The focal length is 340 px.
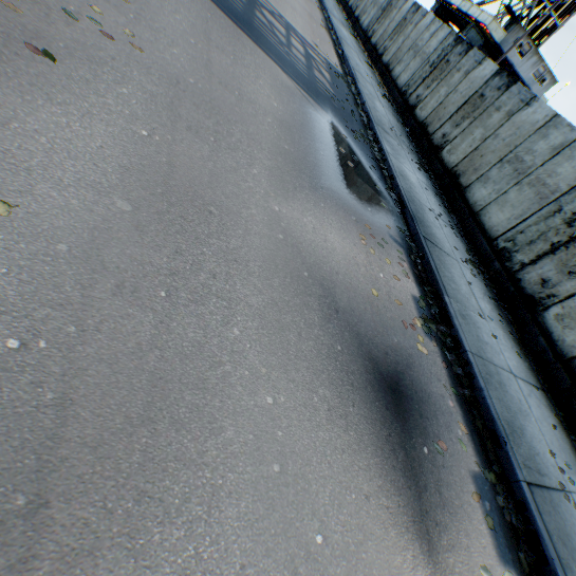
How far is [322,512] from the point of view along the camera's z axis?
2.45m

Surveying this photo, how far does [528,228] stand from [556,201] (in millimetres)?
815

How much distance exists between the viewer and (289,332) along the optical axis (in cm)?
332

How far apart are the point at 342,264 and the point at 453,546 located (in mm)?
3343

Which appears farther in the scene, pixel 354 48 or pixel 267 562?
pixel 354 48

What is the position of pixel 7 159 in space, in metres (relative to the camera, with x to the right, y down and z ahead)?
(-2.04, -0.94, 2.57)

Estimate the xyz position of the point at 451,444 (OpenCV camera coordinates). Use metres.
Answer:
(1.96, 1.88, 3.92)

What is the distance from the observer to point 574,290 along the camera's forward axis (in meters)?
6.96

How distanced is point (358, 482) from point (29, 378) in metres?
2.49

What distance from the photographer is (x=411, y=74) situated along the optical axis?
52.7 feet

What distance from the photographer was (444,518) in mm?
3154

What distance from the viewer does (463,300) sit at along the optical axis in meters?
6.53

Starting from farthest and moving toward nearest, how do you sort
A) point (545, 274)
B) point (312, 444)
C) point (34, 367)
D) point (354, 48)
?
point (354, 48)
point (545, 274)
point (312, 444)
point (34, 367)

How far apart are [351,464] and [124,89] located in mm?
4591

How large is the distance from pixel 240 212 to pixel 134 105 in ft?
5.41

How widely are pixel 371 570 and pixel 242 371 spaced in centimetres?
175

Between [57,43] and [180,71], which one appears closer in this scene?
[57,43]

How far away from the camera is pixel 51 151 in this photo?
2.85 m

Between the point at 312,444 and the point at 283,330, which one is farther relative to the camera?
the point at 283,330

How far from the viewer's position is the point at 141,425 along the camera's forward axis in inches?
81.4

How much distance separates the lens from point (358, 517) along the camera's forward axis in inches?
102

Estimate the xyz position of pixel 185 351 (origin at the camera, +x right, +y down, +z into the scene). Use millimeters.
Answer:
(-761, 477, 2534)

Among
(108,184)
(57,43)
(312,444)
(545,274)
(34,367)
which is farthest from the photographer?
(545,274)
